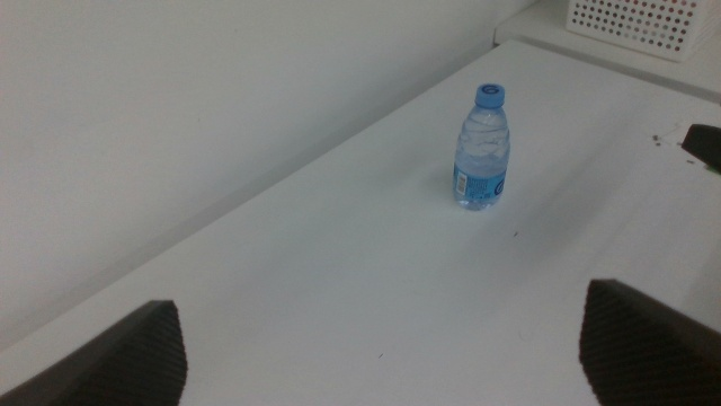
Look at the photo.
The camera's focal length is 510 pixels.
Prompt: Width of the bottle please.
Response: 6.2 cm.

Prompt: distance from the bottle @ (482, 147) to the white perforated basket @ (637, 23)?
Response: 47.8 cm.

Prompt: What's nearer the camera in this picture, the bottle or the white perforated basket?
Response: The bottle.

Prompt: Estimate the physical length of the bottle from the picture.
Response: 15.7 cm.

